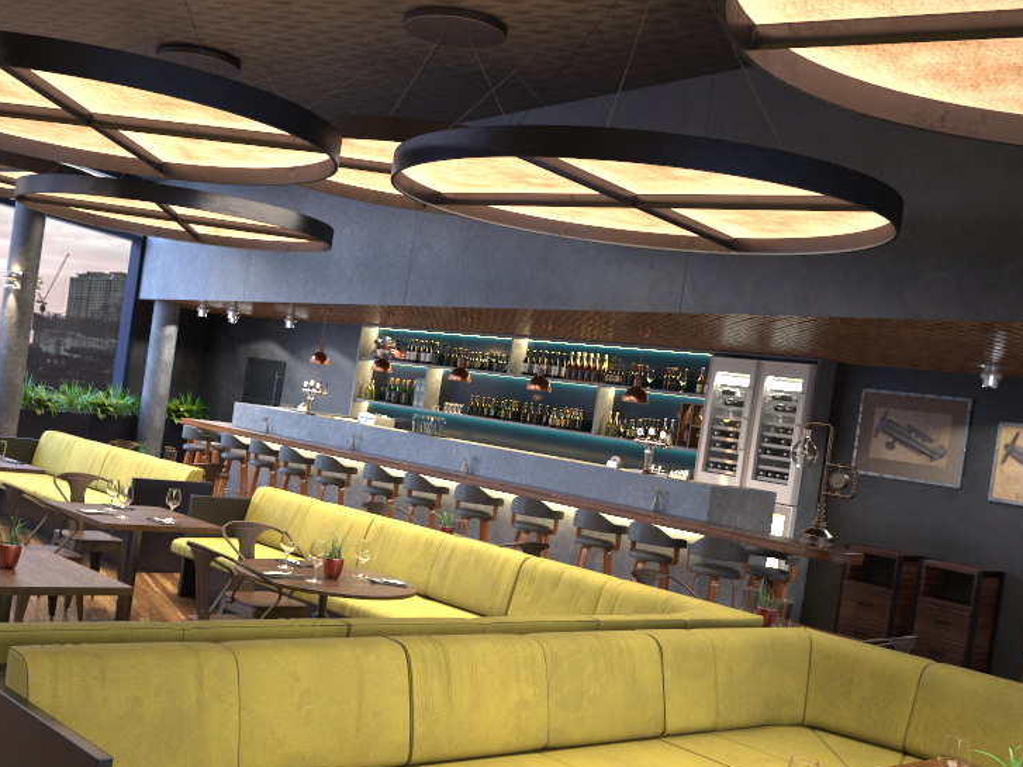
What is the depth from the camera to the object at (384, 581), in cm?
691.3
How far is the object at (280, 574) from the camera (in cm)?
666.6
